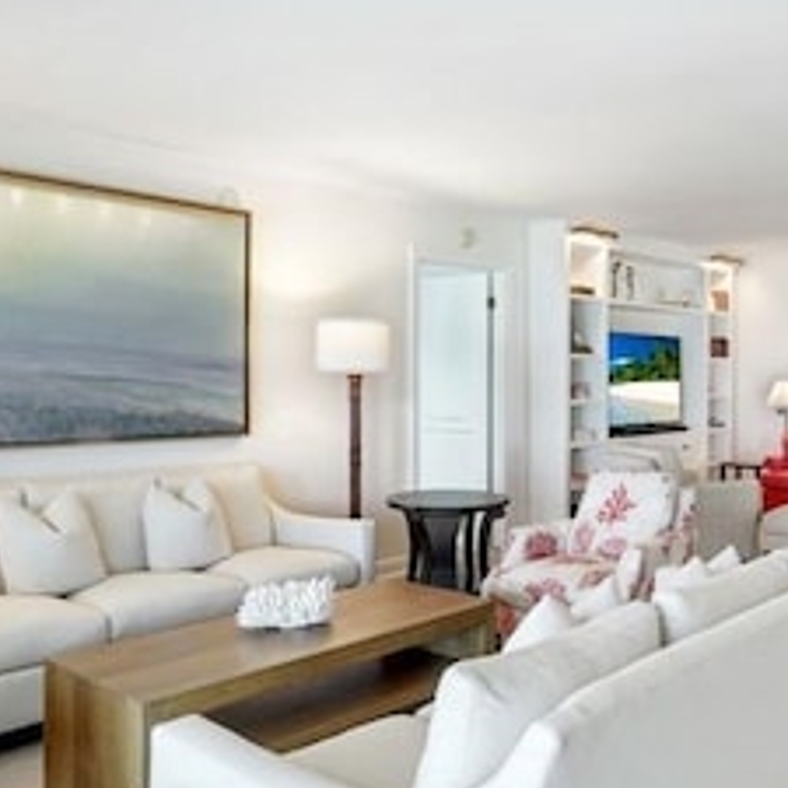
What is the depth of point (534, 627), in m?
1.89
